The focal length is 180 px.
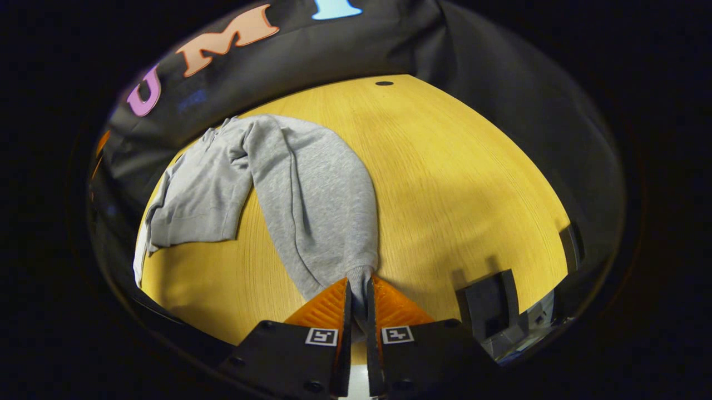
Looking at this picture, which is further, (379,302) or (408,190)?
(408,190)

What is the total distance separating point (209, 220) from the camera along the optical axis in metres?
0.202

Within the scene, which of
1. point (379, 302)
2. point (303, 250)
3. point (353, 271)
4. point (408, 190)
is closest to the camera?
point (379, 302)

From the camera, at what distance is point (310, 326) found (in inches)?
2.70

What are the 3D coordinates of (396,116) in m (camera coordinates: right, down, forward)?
(0.070, -0.175, 0.274)

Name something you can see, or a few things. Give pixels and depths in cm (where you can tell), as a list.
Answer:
- yellow wooden desk [456, 166]: 19.3 cm
- grey sweatshirt [234, 166]: 25.3 cm
- black cloth wall [500, 89]
- dark blocky fixture [492, 305]

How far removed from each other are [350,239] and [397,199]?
0.070m

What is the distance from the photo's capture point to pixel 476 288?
0.382 feet

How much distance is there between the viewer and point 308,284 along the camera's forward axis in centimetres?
14.0

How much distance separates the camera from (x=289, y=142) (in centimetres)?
24.7

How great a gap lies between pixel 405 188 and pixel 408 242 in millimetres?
68

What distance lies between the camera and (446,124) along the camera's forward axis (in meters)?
0.245

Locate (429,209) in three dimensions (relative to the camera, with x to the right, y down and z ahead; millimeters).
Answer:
(73, 6, 170)

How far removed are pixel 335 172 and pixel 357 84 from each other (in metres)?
0.432

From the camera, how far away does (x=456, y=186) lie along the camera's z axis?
7.03 inches

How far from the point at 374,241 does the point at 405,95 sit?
384 millimetres

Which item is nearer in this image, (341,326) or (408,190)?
(341,326)

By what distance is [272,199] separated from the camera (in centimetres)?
20.4
